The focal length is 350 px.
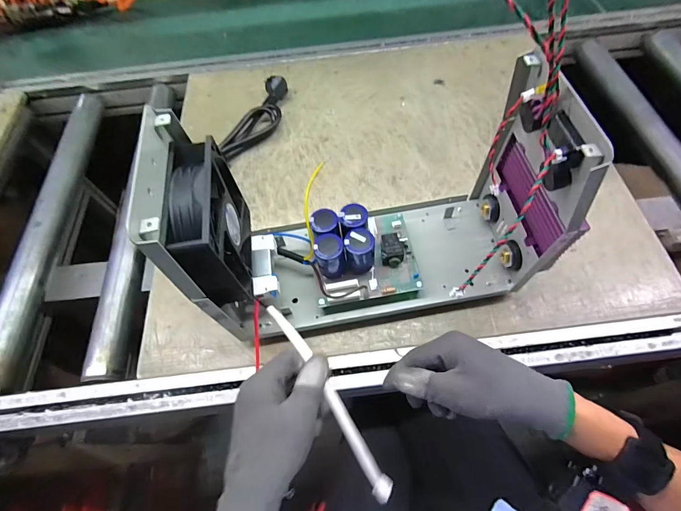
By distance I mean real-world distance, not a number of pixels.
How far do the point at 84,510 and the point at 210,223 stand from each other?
2.399ft

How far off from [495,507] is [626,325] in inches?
10.80

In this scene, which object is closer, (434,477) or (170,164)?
(170,164)

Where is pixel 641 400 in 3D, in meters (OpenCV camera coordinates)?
(0.799, 0.384, 0.899)

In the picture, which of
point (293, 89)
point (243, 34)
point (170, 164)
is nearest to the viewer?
point (170, 164)

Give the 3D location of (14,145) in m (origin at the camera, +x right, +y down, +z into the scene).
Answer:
(-0.659, -0.222, 0.733)

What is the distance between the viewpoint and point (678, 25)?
72.2 cm

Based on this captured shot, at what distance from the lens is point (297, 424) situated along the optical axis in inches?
11.36

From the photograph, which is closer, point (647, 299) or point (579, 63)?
point (647, 299)

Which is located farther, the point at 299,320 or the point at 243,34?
the point at 243,34

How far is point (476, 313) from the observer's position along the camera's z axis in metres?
0.43

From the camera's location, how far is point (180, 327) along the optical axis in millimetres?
465

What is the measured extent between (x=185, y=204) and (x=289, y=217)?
0.801ft

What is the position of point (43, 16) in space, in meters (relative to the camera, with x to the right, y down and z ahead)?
(-0.704, -0.568, 0.861)

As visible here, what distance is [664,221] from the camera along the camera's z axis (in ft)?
2.49

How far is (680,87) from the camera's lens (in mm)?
687

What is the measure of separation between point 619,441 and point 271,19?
960mm

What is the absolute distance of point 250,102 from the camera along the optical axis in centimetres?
66.8

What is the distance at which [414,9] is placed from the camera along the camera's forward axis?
2.628 feet

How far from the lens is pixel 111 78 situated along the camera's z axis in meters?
0.74

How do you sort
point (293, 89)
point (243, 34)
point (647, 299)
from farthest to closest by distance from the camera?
point (243, 34) → point (293, 89) → point (647, 299)

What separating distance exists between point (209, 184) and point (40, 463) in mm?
652

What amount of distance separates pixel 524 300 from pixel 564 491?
21.5 cm
